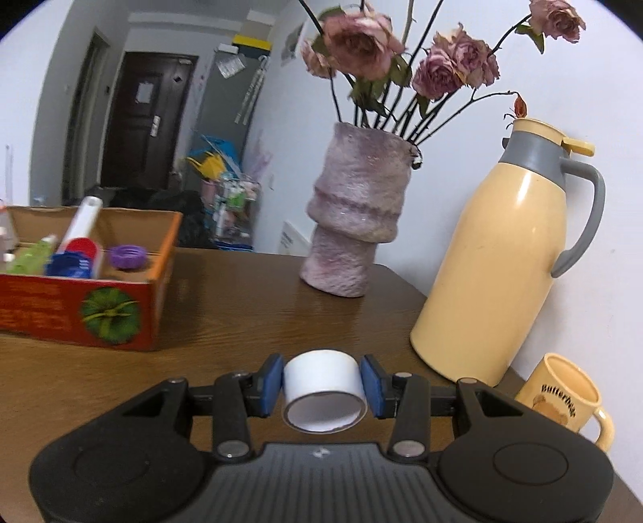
Say whether the table at column 241, row 298 is located less than 50 centimeters from the camera that shot this.
Answer:
Yes.
Could you estimate how far the white tape roll at column 322, row 390 is from the camera (cm)?
Answer:
11.6
Tell me how far into the scene the point at column 243, row 217 sits, measured from the camera. Measure in cm.
Answer:
187.3
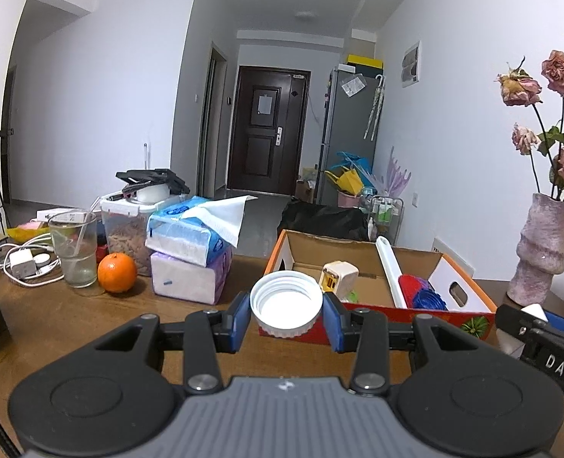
Say whether the point at column 206, row 302 is located less than 20 centimeters from the camera that shot this.
Answer:
No.
Could you estimate how far the white screw cap at column 286, row 303 is from the camera (cm)?
Answer:
14.6
Tell me how far into the scene the white scoop handle at column 390, row 270 sits, measured from the camera. Measure in cm.
Answer:
43.7
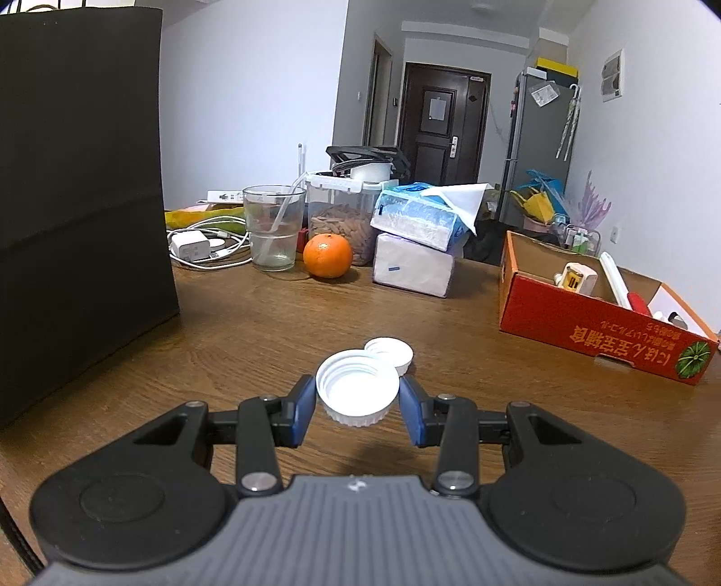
Say whether the smaller white cap at column 392, row 349 is located less than 12 centimeters from the camera that shot this.
Answer:
No.
Could you estimate how far the point at column 365, row 51 is from the camera (cm)?
Answer:
256.9
Tell me how far into the scene the table at column 270, row 323 sits, measured from the camera. Measure in cm.
Answer:
33.3
